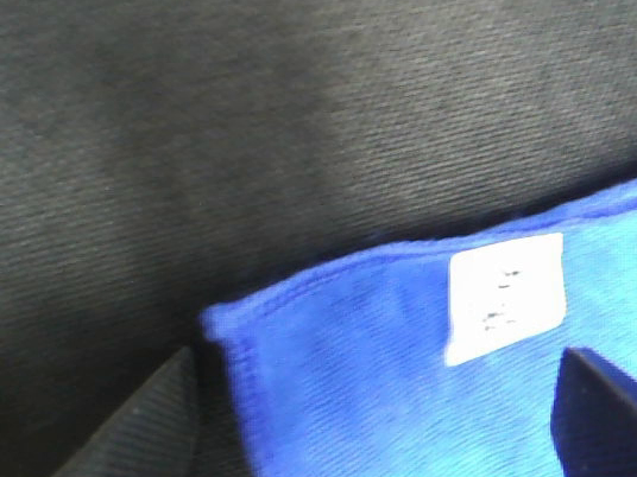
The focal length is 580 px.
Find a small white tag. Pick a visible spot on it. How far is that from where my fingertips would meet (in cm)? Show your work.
Where the fingertips would meet: pixel (377, 390), depth ≈ 12.1 cm
Small white tag: pixel (506, 298), depth ≈ 14.1 cm
Forward = object depth - fingertip depth = 14.1 - 12.1 = 2.0 cm
Right of the fingertips ≈ 3.1 cm
Down from the fingertips ≈ -1.7 cm
Distance = √(forward² + right² + down²) = √(2.0² + 3.1² + (-1.7)²) = 4.1 cm
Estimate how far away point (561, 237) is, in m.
0.145
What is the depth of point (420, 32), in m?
0.135
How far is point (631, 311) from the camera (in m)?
0.152
